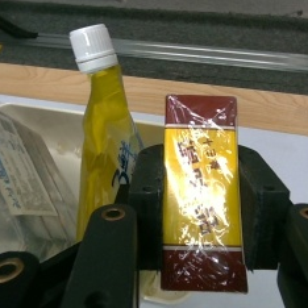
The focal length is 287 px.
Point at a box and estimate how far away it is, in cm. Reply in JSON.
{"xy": [202, 210], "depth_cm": 8.9}
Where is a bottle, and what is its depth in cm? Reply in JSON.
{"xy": [105, 144], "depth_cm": 13.3}
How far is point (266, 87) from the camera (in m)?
1.111
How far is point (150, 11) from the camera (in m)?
1.323
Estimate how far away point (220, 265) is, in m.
0.084
